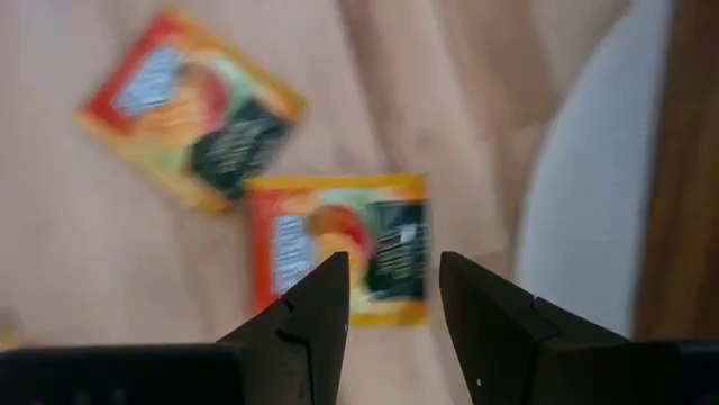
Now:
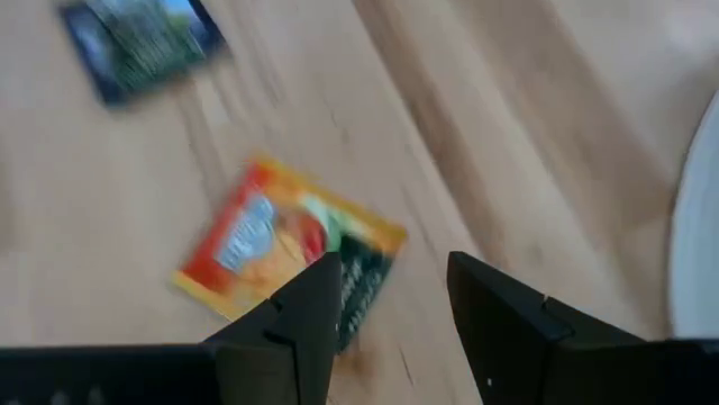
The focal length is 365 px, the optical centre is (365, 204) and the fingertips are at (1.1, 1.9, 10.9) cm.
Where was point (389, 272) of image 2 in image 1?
[287, 138]
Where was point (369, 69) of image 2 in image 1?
out of view
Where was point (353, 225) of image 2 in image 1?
[259, 89]
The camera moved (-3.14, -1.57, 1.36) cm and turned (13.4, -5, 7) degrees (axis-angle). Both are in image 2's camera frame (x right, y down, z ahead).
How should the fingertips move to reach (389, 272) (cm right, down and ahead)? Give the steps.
Match in image 1: (287, 138)
Lens distortion: small
With the camera's turn undone = (287, 138) rotated by (-13.4, 5, -7) degrees = (318, 232)
Shift in x = 318 - 389 = -71 px
Pixels from centre = 318 - 365 = -47 px
Depth = (focal length * move right - pixels from centre * move ahead) / shift = (365 * (-3.14) - (-47) * 1.36) / (-71) = (-1146.1 - (-63.92)) / (-71) = -1082.18 / (-71) = 15.2 cm
Right of the camera = (x - centre x) * depth / focal length = (389 - 365) * 15.2 / 365 = 1.0 cm
Down from the camera = (y - centre y) * depth / focal length = (272 - 204) * 15.2 / 365 = 2.8 cm
From the fingertips = (right, down, depth) - fingertips = (1.0, 2.8, 15.2) - (1.1, 1.9, 10.9) = (-0.1, 0.9, 4.3) cm
Between the fingers? no
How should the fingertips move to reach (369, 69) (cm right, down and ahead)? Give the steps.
Match in image 1: out of view, so can't triangulate
Depth ≈ 18.1 cm
Right of the camera = (x - centre x) * depth / focal length = (369 - 365) * 18.1 / 365 = 0.2 cm
Down from the camera = (y - centre y) * depth / focal length = (69 - 204) * 18.1 / 365 = -6.7 cm
From the fingertips = (right, down, depth) - fingertips = (0.2, -6.7, 18.1) - (1.1, 1.9, 10.9) = (-0.9, -8.6, 7.2) cm
Between the fingers? no
